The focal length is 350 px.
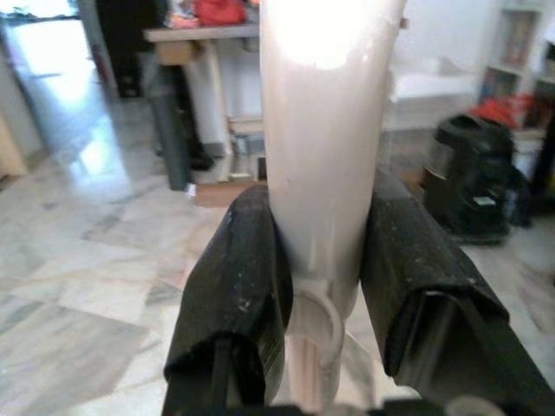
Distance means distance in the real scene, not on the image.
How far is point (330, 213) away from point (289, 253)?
12 millimetres

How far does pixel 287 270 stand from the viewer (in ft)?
0.226

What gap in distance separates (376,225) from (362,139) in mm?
18

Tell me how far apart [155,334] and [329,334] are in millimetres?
997

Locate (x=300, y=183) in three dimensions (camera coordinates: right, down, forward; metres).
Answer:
(0.004, -0.004, 0.064)

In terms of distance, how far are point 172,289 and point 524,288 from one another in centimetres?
104.2

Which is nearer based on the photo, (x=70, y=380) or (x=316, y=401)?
(x=316, y=401)

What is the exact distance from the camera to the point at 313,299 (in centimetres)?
7.3

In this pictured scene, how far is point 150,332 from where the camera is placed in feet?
3.138

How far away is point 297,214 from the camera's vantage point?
0.067 metres

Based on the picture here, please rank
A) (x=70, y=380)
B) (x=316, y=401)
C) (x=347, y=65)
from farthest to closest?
(x=70, y=380), (x=316, y=401), (x=347, y=65)

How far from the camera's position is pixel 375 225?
0.227 feet

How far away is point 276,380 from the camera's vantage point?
63 mm

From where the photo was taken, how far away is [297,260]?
0.233ft

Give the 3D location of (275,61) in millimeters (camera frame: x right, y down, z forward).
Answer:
(-1, -24, 60)

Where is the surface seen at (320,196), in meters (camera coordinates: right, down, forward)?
(0.007, -0.001, 0.064)

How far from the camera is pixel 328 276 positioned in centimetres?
7.2

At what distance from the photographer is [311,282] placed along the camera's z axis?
73mm

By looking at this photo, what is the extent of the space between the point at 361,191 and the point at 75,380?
103.5 centimetres

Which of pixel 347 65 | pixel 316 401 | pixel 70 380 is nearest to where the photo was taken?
pixel 347 65

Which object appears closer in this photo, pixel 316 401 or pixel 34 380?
pixel 316 401

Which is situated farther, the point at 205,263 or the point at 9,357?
the point at 9,357

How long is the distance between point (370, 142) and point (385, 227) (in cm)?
1.6
